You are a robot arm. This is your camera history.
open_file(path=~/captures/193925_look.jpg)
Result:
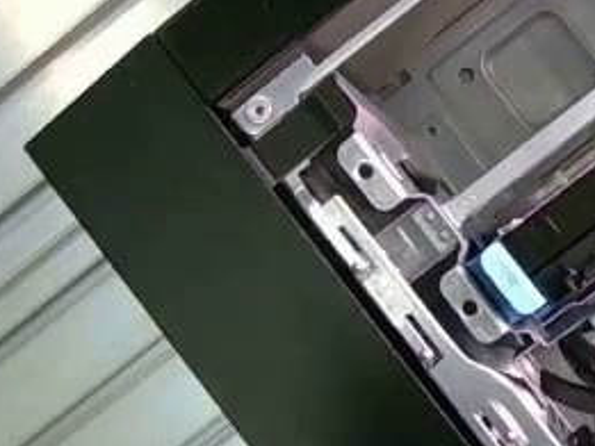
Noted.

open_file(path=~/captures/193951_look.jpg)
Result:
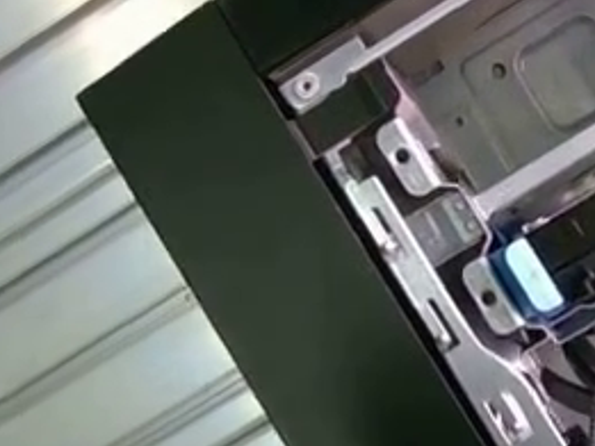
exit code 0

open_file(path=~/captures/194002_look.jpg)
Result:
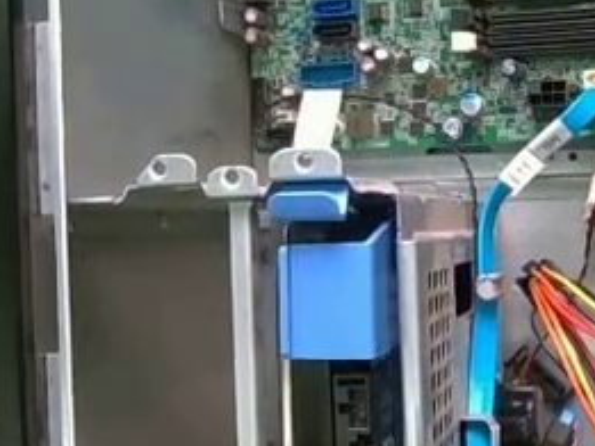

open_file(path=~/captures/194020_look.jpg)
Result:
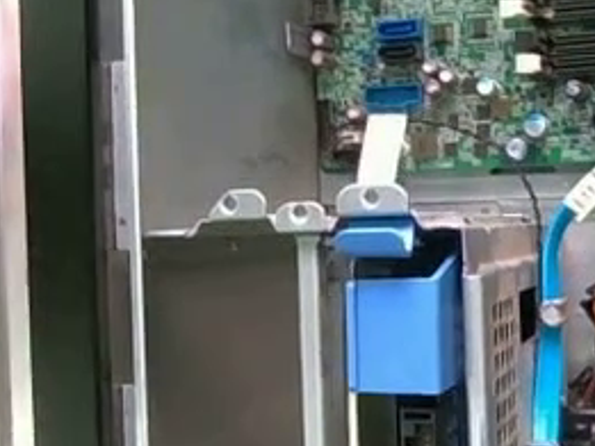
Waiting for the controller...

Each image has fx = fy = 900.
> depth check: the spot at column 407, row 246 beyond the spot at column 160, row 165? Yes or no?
no
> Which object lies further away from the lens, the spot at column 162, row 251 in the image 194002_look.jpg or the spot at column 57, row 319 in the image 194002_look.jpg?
the spot at column 162, row 251 in the image 194002_look.jpg
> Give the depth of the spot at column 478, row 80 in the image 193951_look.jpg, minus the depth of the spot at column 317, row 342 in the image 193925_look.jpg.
16.3 cm
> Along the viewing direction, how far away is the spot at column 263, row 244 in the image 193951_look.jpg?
18.8 cm
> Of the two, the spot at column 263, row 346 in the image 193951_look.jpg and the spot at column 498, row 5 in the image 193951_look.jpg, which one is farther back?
the spot at column 498, row 5 in the image 193951_look.jpg
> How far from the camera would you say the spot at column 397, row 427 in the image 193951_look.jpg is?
18.2 cm
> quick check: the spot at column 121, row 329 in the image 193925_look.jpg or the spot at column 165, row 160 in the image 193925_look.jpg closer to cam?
the spot at column 165, row 160 in the image 193925_look.jpg
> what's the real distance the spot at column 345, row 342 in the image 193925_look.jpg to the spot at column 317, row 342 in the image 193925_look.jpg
0.5 cm
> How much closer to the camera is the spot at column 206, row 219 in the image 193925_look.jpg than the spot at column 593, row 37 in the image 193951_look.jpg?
14.7 cm
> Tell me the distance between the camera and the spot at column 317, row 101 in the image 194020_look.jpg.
37.0 cm
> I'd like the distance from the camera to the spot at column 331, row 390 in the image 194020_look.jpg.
22.1 cm
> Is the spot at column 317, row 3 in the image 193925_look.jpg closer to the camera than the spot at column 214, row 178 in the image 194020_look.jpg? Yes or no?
yes
